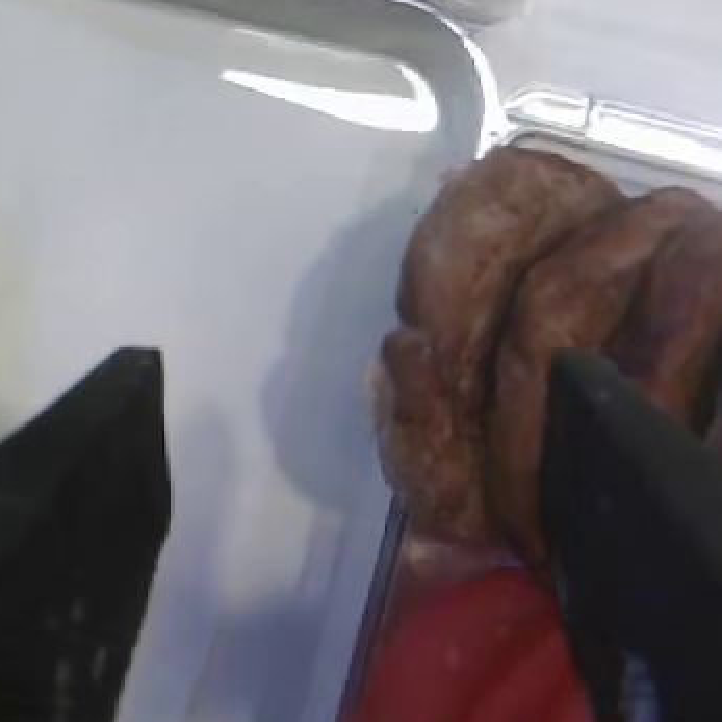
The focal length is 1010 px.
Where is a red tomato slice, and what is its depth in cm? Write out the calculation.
Position in the image: (437, 662)
Edges: (396, 626), (476, 696)
Apparent span = sqrt((476 - 396)^2 + (696 - 626)^2) = 106 px
True span ≈ 2.3 cm
Distance = focal length * true span / apparent span = 1010 * 2.3 / 106 = 21.9 cm
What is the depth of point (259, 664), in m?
0.260
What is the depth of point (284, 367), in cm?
26.7
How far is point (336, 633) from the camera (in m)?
0.260
